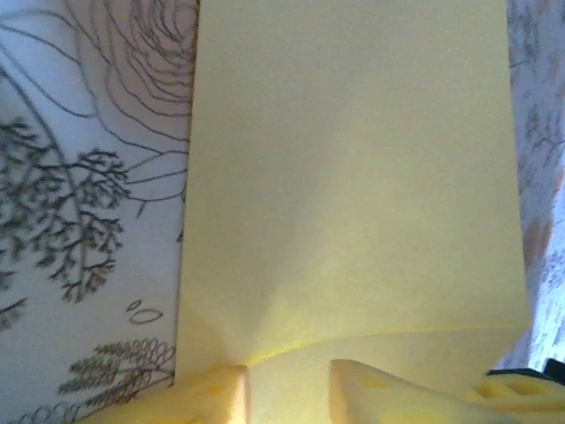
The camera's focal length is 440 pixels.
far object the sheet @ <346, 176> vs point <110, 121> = the sheet @ <346, 176>
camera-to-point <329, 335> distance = 116mm
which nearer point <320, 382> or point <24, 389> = point <24, 389>
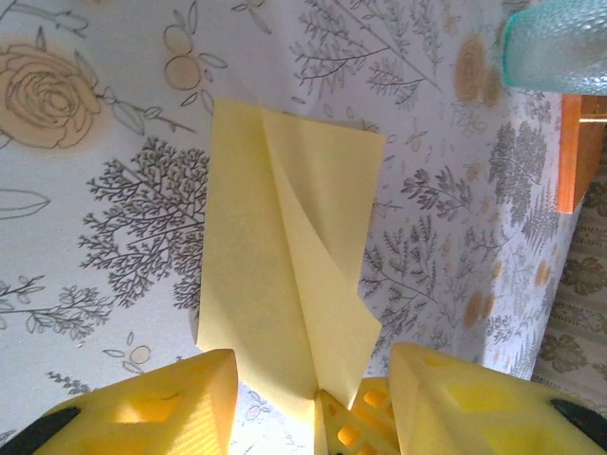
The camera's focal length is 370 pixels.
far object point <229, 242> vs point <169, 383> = point <229, 242>
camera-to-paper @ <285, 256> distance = 172mm
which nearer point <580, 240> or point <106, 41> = point <106, 41>
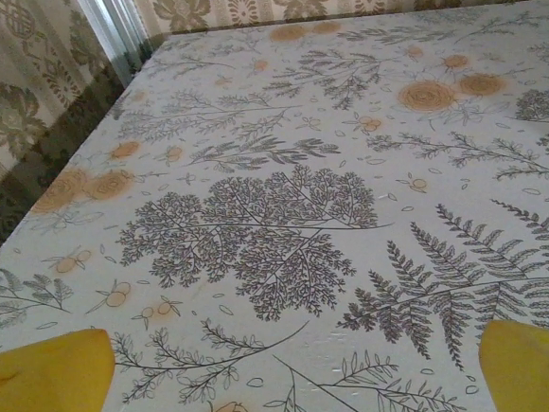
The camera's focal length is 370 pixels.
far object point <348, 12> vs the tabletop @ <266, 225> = point <348, 12>
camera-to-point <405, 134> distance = 248mm
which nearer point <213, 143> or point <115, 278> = point <115, 278>
